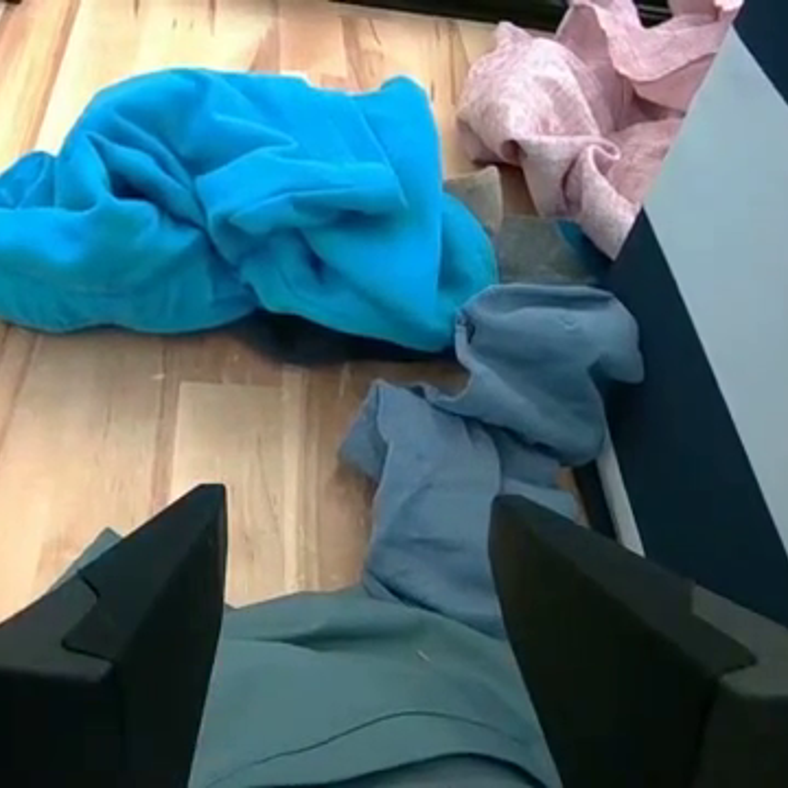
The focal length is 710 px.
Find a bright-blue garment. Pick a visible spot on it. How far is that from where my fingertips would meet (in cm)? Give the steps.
Where the fingertips would meet: pixel (365, 519), depth ≈ 10.9 cm
Bright-blue garment: pixel (217, 198), depth ≈ 26.3 cm
Ahead = object depth − fingertip depth = 26.3 − 10.9 = 15.4 cm
Right of the fingertips ≈ -4.0 cm
Down from the fingertips ≈ -9.3 cm
Straight-line distance = √(ahead² + right² + down²) = √(15.4² + (-4.0)² + (-9.3)²) = 18.4 cm
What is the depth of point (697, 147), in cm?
22.2
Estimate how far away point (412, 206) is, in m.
0.262
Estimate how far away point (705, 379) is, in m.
0.212
